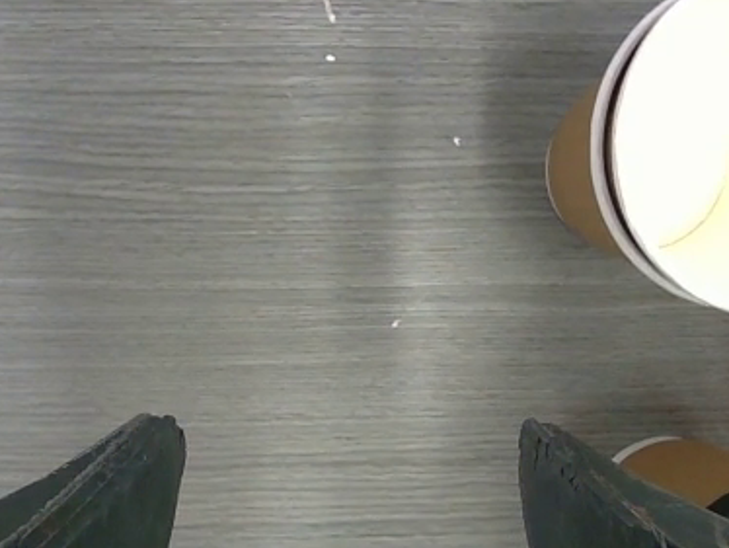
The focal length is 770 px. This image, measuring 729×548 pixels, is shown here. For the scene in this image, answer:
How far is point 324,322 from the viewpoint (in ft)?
0.970

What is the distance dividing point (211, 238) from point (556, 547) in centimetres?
20.2

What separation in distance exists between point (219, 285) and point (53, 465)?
0.097 m

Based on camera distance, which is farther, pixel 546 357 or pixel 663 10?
pixel 546 357

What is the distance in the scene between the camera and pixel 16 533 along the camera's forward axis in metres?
0.085

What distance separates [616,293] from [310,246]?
12.1cm

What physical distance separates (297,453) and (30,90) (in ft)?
0.552

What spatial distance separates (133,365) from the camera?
0.962ft

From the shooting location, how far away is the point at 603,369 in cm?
30.2

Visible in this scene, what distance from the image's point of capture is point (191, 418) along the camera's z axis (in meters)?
0.296

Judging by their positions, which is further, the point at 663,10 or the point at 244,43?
the point at 244,43

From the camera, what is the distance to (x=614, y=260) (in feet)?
0.983

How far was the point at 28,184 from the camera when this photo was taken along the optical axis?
28.7cm

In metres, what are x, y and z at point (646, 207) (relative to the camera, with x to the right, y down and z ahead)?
(0.070, -0.016, 0.192)

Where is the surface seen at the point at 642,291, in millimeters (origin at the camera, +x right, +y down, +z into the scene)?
(109, 7, 301)

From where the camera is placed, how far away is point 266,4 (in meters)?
0.288

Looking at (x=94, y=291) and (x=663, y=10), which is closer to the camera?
(x=663, y=10)

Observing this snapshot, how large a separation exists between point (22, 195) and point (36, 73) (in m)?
0.045

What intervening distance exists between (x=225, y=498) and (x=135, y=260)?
0.099 m

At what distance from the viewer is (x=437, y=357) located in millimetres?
299

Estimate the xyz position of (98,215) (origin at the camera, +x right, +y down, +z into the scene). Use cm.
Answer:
(-10.0, -2.1, 28.9)
